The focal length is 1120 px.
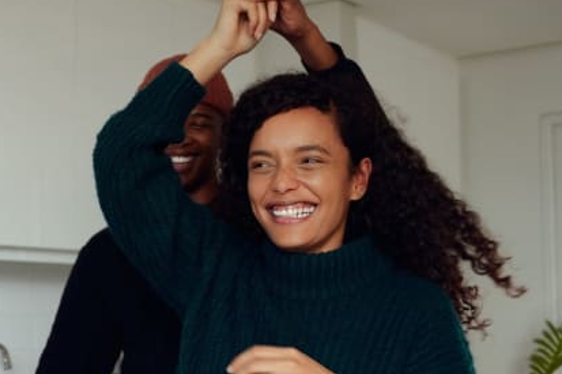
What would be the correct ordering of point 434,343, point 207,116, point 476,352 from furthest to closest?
point 476,352 > point 207,116 > point 434,343

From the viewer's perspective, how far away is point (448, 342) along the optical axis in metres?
1.51

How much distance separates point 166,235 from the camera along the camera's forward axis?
1644 millimetres

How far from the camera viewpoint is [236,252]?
1662mm

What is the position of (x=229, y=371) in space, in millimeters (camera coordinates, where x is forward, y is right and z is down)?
(1421, -65, 237)

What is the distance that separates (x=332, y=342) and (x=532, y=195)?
3.63 meters

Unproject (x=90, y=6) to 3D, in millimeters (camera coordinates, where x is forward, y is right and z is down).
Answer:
(3386, -574, -545)

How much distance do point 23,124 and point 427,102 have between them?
2.20 meters

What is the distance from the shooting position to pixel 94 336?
195 centimetres

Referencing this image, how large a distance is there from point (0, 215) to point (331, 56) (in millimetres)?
1485

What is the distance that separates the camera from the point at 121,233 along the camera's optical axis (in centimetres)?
166

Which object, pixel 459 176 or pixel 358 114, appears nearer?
pixel 358 114

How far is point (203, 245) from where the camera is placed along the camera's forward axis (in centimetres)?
166

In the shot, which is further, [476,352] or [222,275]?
[476,352]

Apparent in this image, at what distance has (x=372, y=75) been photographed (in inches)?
170

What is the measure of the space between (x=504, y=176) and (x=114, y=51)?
224 cm

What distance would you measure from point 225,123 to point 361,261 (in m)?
0.32

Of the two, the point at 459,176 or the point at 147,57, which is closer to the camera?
the point at 147,57

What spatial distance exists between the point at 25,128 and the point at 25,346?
2.57ft

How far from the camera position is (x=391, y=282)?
158 cm

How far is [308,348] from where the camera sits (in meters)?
1.53

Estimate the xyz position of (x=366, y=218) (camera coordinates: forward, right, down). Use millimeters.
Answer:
(1690, 126, 47)

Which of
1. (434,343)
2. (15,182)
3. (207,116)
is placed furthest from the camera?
(15,182)
